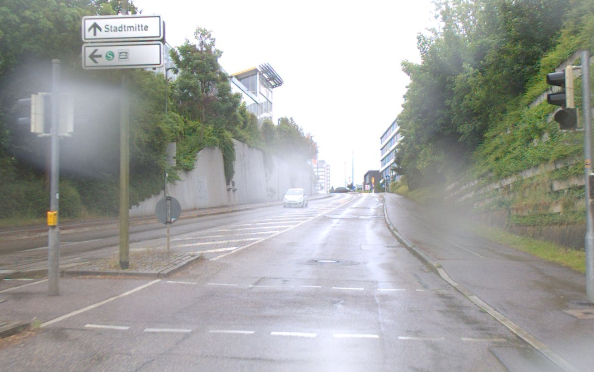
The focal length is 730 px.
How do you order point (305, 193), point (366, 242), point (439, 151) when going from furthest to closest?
point (305, 193), point (439, 151), point (366, 242)

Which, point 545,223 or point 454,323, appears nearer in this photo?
point 454,323

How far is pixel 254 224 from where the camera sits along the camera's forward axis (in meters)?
32.9

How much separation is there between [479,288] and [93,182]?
28.6 m

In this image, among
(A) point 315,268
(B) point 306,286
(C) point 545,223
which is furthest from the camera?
(C) point 545,223

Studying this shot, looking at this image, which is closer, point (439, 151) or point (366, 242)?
point (366, 242)

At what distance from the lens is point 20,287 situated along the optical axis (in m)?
11.3

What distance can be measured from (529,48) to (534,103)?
8.39 ft

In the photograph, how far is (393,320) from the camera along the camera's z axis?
8.86 metres

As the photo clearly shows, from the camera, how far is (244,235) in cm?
2542

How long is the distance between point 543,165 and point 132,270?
13.5 meters

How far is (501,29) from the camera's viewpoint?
30.4 m

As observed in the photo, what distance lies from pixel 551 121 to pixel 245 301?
51.6 ft

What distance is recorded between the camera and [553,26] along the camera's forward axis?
2915 cm

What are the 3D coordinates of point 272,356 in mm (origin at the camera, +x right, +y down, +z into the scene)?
(-232, 1529, 6859)

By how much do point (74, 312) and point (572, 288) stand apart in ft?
24.2

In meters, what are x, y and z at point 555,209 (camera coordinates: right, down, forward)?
(6.91, 0.60, 19.52)

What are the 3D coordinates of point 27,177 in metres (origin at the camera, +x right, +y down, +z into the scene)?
(-13.72, -0.40, 37.04)

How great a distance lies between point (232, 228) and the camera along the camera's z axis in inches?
1158

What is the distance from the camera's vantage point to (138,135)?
37.6 metres

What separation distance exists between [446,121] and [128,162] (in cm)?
1777

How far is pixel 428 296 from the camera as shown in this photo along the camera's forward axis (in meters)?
11.1

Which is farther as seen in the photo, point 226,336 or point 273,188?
point 273,188
